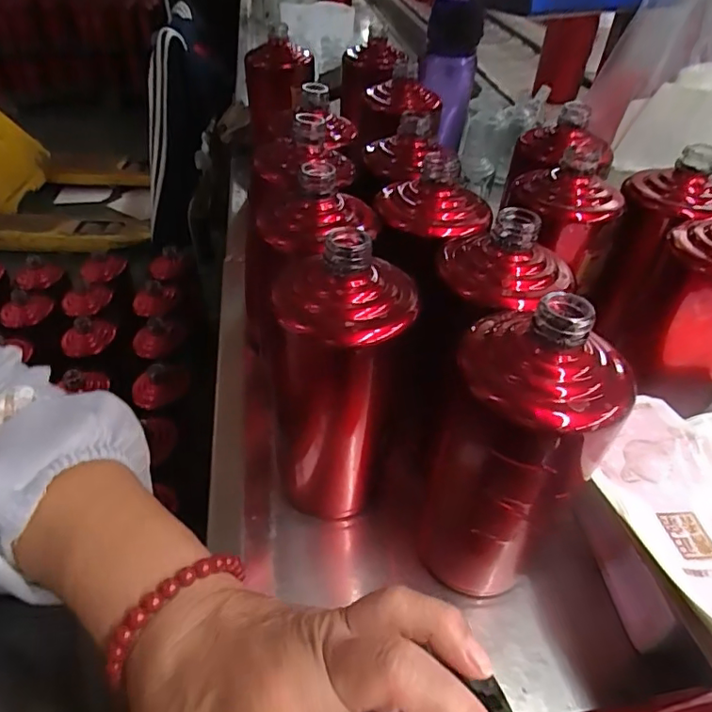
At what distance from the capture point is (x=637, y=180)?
455 millimetres

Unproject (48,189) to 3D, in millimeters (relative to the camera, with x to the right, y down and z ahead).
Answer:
(-1265, -683, 2199)

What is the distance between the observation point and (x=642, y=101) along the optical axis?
48.3 cm

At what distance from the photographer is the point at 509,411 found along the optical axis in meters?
0.255

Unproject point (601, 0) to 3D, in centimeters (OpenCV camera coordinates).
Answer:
(19.0, -27.6, 43.4)

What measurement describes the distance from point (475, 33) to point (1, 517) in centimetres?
69.2

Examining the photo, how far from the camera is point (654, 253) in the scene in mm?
402

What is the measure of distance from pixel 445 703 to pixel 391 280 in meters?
0.206

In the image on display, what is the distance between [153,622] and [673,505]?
301mm

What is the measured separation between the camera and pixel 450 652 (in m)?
0.179

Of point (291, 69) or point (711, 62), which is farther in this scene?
point (291, 69)

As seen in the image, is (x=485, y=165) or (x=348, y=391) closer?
(x=348, y=391)

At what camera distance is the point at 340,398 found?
345 millimetres

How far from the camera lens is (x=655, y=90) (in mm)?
480

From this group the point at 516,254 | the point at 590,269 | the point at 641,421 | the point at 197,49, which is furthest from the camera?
the point at 197,49

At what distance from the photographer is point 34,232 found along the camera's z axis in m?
1.815

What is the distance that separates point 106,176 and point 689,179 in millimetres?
2255

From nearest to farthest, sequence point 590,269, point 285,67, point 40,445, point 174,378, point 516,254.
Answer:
point 40,445, point 516,254, point 590,269, point 285,67, point 174,378

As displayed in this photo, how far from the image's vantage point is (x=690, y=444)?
0.365 metres

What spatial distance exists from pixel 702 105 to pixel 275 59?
44.8cm

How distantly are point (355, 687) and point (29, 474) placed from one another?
0.183m

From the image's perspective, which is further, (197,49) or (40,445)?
(197,49)

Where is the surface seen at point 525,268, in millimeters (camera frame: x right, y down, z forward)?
(97, -50, 317)
